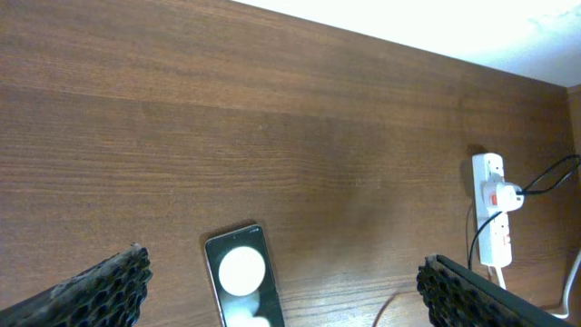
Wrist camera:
Input: How far does the hand have to reach forward to get level with the phone at (237, 253)? Tell me briefly.
Output: Close to 7.7 inches.
Input: For the phone at (237, 253), what's the left/right correction for the gripper? Tell me briefly.
Output: Roughly 2.5 inches left for the phone at (237, 253).
